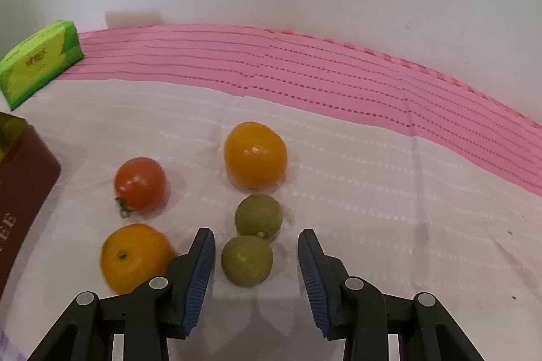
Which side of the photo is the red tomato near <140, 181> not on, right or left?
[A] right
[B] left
[A]
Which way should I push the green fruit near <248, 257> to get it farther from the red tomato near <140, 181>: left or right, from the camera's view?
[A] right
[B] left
[A]
